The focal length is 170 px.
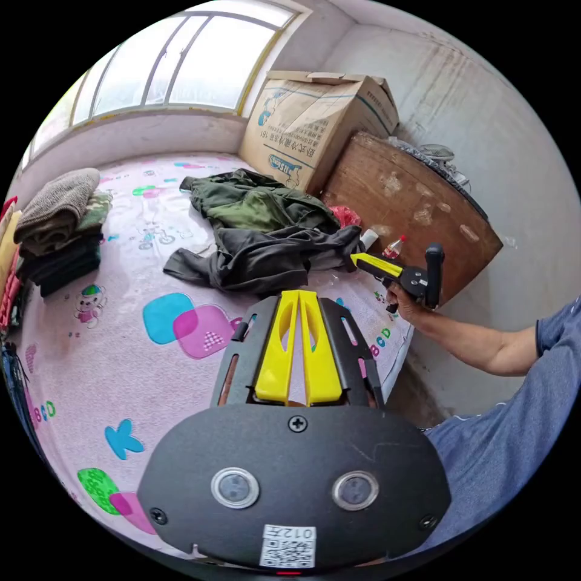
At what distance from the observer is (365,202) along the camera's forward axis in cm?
100.8

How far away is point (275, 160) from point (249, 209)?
94.0 cm

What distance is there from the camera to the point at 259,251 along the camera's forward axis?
1.659ft

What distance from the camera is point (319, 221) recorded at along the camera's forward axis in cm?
86.2

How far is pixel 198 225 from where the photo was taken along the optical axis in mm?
659

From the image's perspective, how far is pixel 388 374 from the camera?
558 millimetres

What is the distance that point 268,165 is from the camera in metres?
1.271

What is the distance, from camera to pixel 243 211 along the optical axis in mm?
663

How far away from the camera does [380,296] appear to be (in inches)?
34.52

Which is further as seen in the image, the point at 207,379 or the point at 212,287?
the point at 212,287

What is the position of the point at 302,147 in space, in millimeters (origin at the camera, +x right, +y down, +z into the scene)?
(68, -1100, 985)

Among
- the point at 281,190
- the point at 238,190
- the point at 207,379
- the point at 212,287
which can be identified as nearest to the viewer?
the point at 207,379

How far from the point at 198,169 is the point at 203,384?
1615 millimetres

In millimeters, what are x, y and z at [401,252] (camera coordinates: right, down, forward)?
(710, -283, 963)

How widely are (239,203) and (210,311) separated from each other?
0.535 m

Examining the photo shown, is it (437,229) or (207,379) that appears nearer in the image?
(207,379)

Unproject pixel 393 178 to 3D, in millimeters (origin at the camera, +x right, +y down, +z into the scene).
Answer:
(636, -739, 812)

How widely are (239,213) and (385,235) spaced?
3.001ft

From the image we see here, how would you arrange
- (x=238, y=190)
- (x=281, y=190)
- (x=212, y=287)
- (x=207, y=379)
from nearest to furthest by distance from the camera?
(x=207, y=379) → (x=212, y=287) → (x=238, y=190) → (x=281, y=190)

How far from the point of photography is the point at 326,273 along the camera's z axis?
2.554 feet

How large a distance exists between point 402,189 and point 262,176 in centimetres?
97.4

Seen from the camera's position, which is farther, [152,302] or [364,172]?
[364,172]

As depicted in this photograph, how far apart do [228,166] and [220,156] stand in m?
0.480
